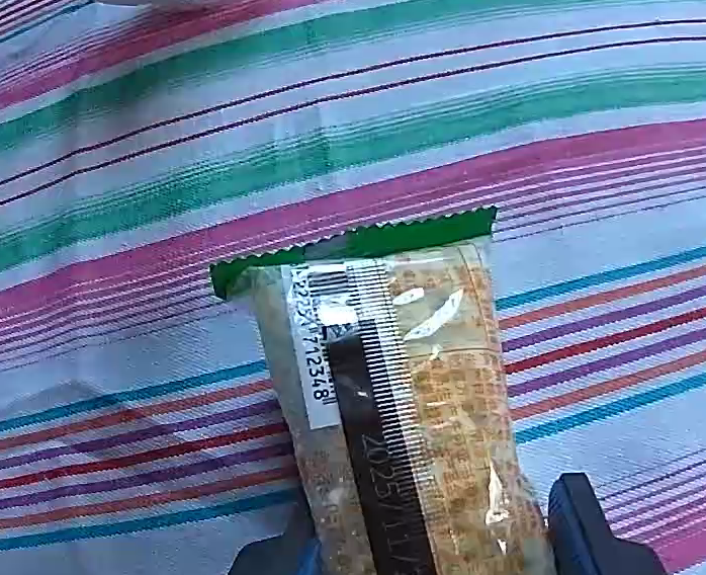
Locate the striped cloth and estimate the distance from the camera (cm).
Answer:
[663, 42], 16.6 cm

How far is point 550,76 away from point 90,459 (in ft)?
0.526

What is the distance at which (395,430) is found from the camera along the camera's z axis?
10.2 centimetres

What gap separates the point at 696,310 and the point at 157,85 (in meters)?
0.167

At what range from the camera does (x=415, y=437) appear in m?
0.102

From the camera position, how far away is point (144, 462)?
0.455ft

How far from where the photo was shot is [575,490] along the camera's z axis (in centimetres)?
10.2

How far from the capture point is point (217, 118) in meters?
0.173

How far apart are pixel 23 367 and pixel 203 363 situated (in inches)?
2.17

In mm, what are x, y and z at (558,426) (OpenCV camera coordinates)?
(45, 31, 129)

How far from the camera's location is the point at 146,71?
184 mm

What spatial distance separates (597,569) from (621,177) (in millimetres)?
106

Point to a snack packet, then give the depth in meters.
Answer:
[405,477], 0.099 meters

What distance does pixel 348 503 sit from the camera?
0.323ft

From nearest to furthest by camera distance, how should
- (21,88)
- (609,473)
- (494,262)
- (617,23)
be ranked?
(609,473), (494,262), (617,23), (21,88)

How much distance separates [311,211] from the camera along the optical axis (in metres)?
0.158

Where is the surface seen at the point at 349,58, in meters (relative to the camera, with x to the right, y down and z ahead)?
(-0.002, -0.068, 0.175)

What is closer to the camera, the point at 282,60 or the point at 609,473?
the point at 609,473

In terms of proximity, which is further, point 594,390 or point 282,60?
point 282,60
